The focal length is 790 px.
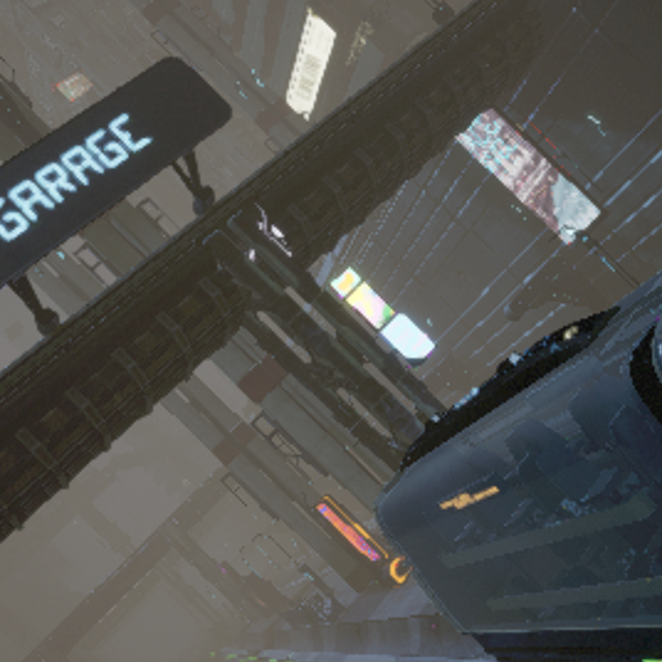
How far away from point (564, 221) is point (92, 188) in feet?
63.9

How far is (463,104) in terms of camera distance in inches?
934

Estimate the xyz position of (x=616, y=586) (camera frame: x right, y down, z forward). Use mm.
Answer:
(3348, 3001, 8829)

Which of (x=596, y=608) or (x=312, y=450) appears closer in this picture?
(x=596, y=608)

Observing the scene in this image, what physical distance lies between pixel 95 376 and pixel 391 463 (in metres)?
8.46

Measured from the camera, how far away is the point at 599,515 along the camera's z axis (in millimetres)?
8095

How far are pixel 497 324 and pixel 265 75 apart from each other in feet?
104

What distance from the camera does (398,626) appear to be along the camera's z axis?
28.6m

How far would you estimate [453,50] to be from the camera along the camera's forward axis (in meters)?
23.7

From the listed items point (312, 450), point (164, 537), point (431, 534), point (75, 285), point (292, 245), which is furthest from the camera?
point (164, 537)

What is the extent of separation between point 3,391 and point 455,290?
2551cm

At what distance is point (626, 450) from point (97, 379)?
43.7 ft

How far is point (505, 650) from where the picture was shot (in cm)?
1254

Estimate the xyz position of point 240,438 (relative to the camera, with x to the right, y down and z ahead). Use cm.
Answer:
(-431, 547, 3928)

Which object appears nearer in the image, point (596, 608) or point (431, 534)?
point (596, 608)

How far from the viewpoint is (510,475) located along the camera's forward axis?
12.8 meters

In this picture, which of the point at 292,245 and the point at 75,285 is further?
the point at 75,285

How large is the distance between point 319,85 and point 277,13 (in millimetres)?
5907

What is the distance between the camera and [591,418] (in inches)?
394

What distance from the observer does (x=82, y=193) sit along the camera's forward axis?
1706 cm

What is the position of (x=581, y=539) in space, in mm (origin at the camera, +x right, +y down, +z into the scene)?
(4289, 3575, 12940)

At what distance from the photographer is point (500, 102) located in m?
29.0

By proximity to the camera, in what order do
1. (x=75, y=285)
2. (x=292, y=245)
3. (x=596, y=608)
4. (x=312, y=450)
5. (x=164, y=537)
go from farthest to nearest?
(x=164, y=537), (x=75, y=285), (x=312, y=450), (x=292, y=245), (x=596, y=608)
